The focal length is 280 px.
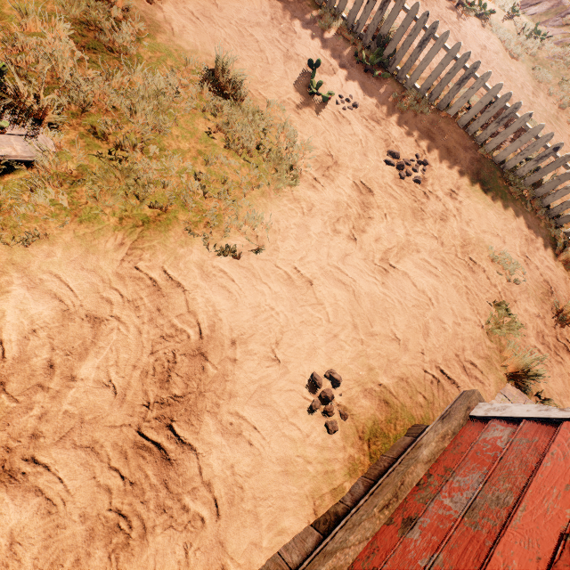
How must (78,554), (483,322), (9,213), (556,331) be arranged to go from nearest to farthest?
1. (78,554)
2. (9,213)
3. (483,322)
4. (556,331)

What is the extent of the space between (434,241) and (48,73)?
5.15m

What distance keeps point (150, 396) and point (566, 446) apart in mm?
2737

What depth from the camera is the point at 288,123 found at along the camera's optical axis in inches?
165

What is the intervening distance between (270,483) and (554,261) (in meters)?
6.05

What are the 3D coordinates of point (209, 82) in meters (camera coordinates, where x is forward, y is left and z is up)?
(3.80, 1.00, 2.70)

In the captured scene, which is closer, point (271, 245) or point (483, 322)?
point (271, 245)

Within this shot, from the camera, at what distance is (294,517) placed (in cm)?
226

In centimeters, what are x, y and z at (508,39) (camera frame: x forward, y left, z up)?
(870, -683, 749)

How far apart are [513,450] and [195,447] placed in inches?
86.5

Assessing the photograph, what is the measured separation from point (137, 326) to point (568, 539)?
112 inches

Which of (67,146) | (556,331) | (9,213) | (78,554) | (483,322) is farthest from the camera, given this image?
(556,331)

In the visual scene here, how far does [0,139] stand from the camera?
2471mm

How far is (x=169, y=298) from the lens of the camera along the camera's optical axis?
2.67m

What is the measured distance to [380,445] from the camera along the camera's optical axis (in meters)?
2.64

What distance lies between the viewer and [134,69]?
331cm

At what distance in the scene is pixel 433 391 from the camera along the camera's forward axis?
3.08 metres

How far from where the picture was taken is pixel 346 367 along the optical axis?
113 inches

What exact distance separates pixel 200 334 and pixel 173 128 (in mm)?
2461

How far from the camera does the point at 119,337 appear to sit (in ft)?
7.86

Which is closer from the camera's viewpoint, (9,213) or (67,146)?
(9,213)

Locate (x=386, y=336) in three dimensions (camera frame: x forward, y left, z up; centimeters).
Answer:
(323, -115, -58)

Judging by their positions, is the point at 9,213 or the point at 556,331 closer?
the point at 9,213
